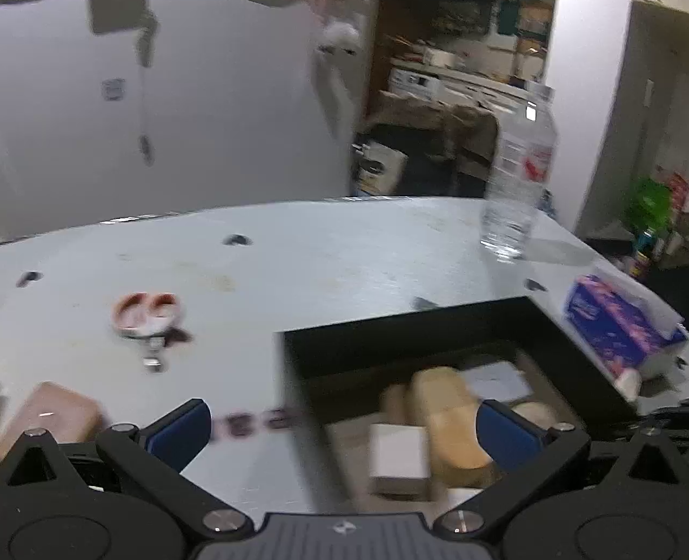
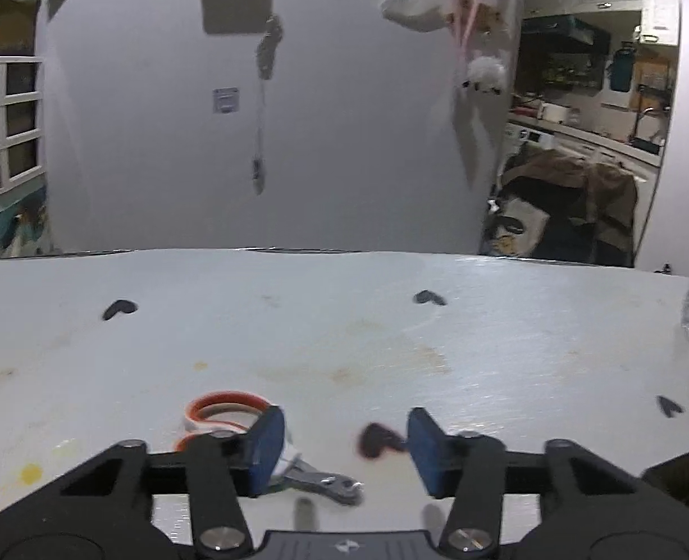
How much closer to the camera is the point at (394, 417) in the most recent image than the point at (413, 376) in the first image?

58 millimeters.

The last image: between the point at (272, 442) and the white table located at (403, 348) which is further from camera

The white table located at (403, 348).

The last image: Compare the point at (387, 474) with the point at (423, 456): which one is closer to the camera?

The point at (423, 456).

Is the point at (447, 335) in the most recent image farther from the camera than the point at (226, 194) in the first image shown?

No.

